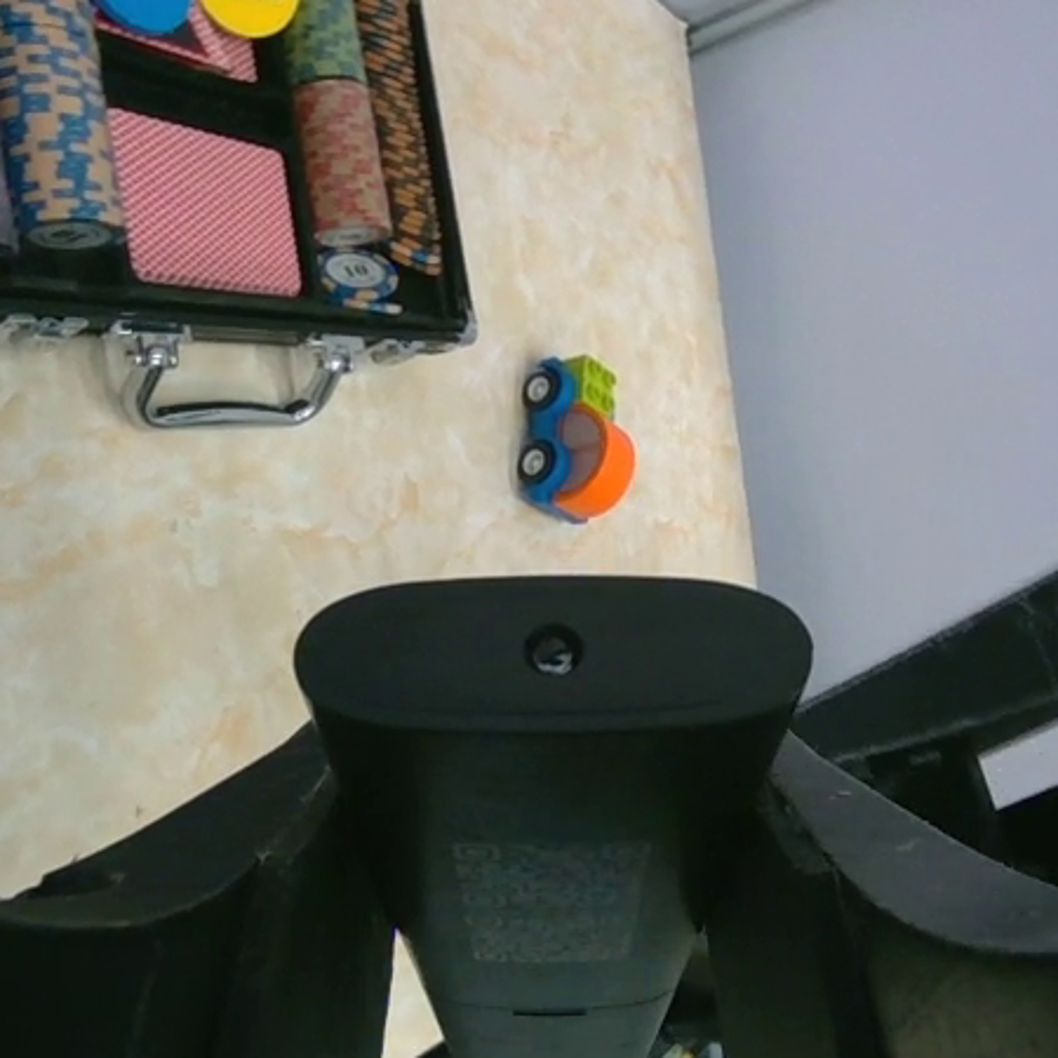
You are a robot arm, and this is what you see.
(1) What is the maximum extent of the small toy car (cm)? Digits only.
Solution: 10.1
(2) How far from the camera would you say the small toy car is (cm)? Digits only.
Solution: 60.7
(3) 5 cm wide hole, the small toy car pass or not
True or false?
Solution: False.
